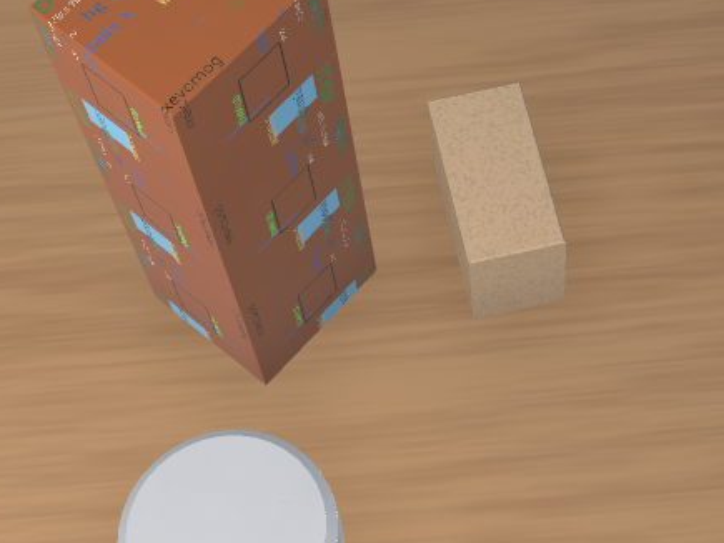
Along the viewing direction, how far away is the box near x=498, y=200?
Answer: Roughly 28.0 inches.
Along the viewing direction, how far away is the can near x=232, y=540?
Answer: Roughly 26.7 inches.
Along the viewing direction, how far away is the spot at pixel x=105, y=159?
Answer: Roughly 25.6 inches.
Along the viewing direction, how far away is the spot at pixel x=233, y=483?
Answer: Roughly 27.1 inches.
